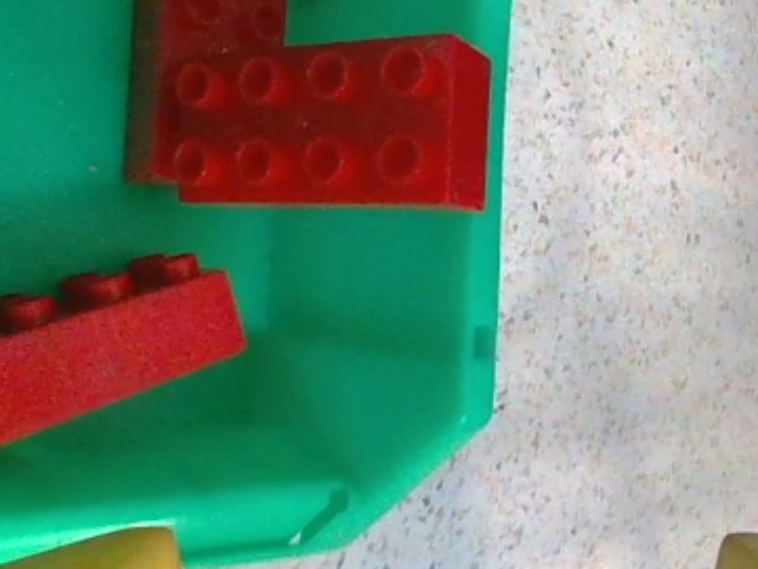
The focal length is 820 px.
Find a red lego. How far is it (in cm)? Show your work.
Location: (129, 330)
Endpoints: (50, 296), (93, 408)
Apparent span = √((93 - 50)² + (408 - 296)²) = 120 px
Physical span ≈ 2.4 cm
Distance from the camera = focal length · physical span / apparent span = 820 · 2.4 / 120 = 16.4 cm
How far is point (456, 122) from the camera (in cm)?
15.1
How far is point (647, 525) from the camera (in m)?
0.344
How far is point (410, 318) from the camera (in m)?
0.180
